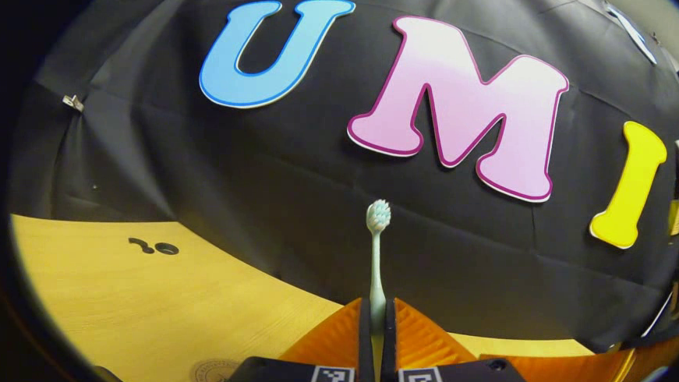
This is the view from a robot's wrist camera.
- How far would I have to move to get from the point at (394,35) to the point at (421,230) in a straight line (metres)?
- 0.39 metres.
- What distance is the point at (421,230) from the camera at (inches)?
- 15 inches.
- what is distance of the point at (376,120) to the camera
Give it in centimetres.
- 38 centimetres.
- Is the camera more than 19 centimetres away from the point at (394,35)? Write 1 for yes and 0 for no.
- 1
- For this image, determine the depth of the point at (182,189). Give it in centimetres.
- 54 centimetres.
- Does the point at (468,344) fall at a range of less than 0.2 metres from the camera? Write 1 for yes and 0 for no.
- 0
